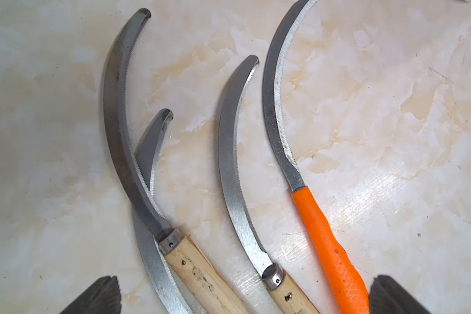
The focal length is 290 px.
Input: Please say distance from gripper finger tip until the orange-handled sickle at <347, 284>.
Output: about 6.7 inches
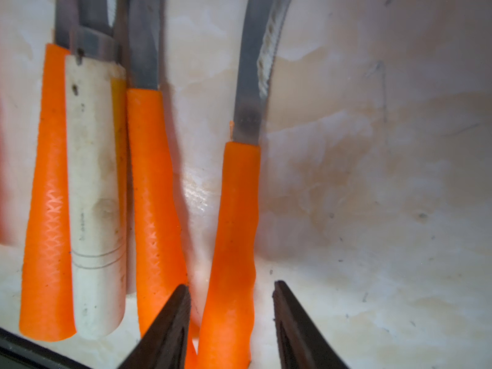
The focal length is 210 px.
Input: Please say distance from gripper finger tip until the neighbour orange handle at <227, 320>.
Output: about 0.6 inches
